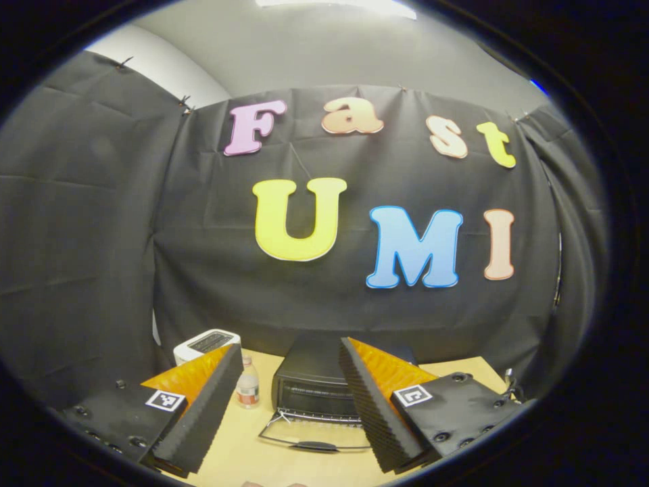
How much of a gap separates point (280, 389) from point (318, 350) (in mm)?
171

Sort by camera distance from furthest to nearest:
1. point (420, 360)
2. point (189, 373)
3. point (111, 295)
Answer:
1. point (420, 360)
2. point (111, 295)
3. point (189, 373)

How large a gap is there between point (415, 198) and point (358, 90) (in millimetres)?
623

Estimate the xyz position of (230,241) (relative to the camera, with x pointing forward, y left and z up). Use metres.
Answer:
(0.780, 0.360, 0.009)

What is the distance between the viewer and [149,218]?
0.739 meters

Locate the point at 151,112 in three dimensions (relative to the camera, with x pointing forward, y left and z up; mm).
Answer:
(674, 876, 841)

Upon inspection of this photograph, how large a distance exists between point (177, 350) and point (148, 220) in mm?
684

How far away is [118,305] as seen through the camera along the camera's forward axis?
528 millimetres

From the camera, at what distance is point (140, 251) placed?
2.213ft

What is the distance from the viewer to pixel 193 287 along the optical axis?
2.524 feet

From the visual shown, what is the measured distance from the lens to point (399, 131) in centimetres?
73.2

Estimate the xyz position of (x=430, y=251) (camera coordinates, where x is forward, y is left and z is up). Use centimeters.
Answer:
(71.4, -38.4, -3.2)

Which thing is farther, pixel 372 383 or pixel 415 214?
pixel 415 214

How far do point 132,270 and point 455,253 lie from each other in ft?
4.190

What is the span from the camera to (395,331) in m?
0.716

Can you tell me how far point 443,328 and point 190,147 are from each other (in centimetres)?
146.8

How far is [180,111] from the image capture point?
86.9 cm

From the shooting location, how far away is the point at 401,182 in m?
0.738

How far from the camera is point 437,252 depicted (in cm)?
71.1

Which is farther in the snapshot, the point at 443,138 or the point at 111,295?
the point at 443,138

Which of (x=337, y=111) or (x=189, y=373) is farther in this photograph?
(x=337, y=111)

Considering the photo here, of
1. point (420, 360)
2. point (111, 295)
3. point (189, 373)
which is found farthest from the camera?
point (420, 360)

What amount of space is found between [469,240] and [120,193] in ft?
4.674
